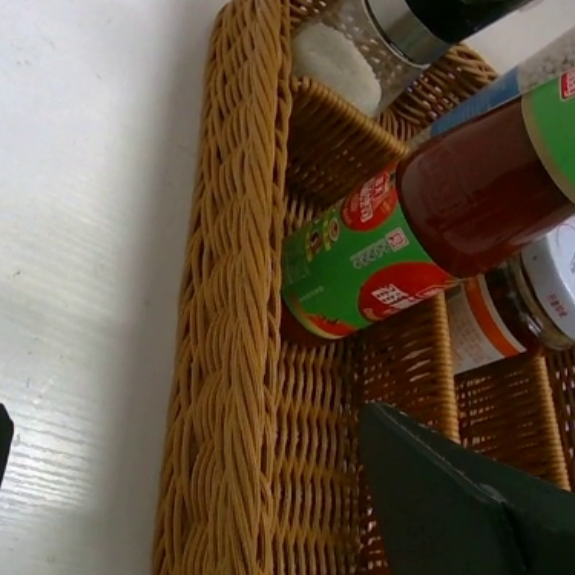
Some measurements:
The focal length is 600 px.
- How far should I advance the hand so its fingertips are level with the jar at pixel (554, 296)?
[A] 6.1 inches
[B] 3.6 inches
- B
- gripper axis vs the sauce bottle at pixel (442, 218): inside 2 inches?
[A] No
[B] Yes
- A
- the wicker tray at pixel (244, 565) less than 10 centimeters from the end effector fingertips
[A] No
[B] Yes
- B
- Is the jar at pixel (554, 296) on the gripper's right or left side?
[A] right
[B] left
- A
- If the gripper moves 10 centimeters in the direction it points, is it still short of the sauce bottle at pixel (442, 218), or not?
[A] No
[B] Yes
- A
